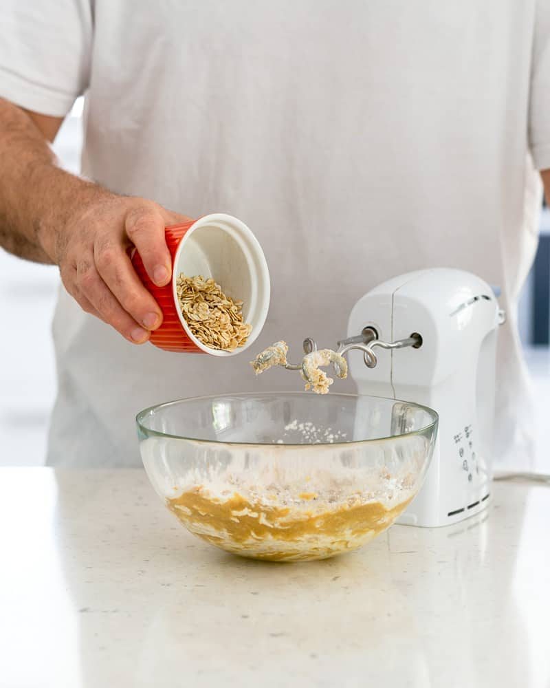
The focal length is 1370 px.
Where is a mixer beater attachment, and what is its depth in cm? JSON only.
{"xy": [329, 357], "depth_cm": 104.9}
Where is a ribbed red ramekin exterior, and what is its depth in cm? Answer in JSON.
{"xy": [166, 299], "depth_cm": 102.0}
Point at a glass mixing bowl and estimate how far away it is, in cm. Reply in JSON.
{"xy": [287, 468], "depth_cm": 96.0}
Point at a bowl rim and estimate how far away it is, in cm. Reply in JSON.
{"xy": [282, 446], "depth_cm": 95.7}
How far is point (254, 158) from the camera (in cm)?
135.8
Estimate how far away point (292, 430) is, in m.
1.132
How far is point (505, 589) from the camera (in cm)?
97.3
